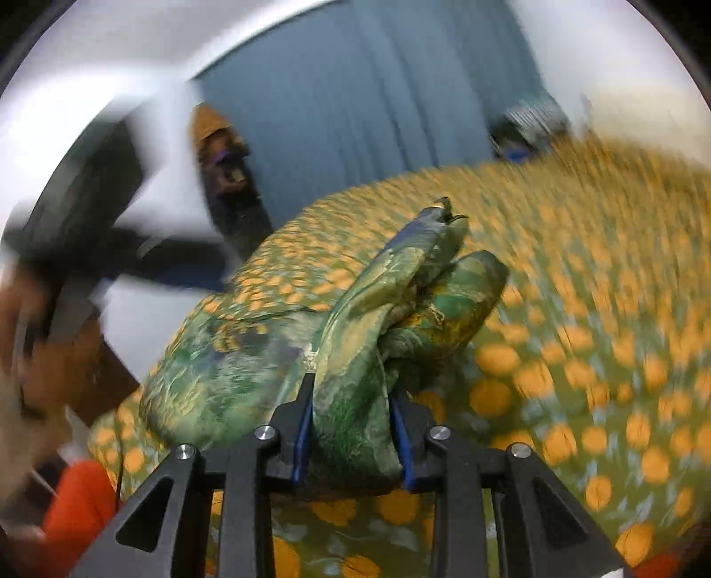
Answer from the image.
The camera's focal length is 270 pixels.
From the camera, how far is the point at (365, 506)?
7.3 in
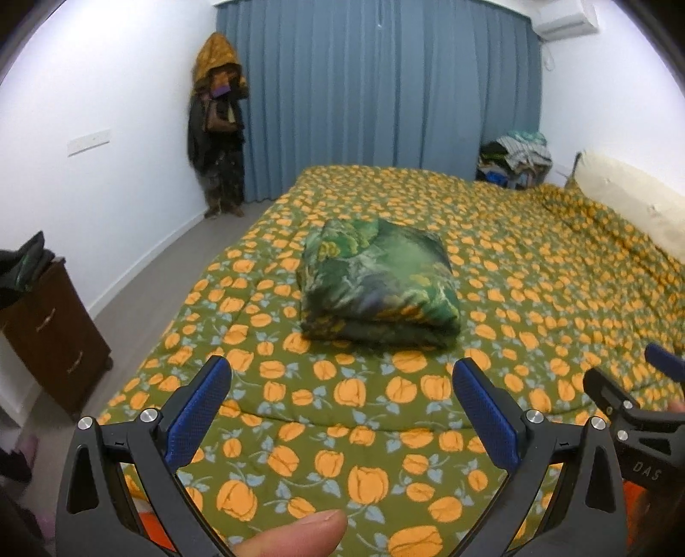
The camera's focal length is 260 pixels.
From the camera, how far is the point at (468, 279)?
22.3 in
